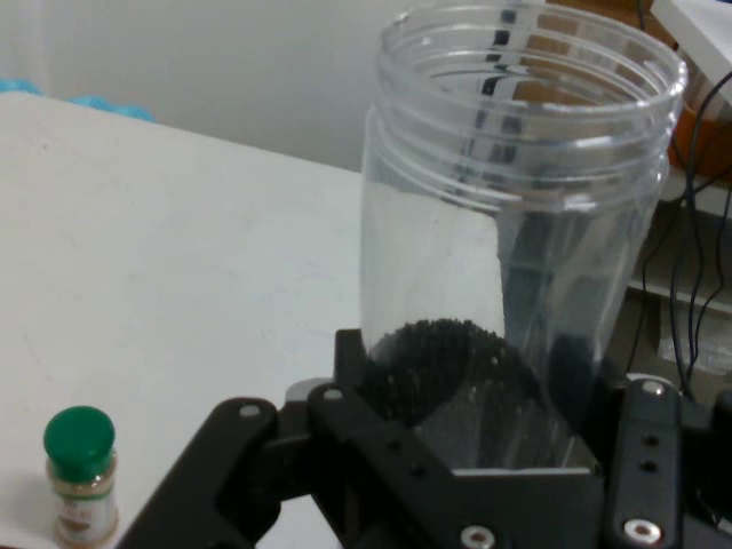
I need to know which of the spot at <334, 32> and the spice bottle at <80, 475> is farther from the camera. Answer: the spot at <334, 32>
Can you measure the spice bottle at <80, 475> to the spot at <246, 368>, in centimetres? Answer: 20.4 centimetres
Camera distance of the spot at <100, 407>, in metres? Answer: 0.523 metres
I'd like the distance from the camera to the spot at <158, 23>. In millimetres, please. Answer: 1042 millimetres
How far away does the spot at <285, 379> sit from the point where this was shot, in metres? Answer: 0.583 metres
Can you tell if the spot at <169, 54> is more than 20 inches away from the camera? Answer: yes
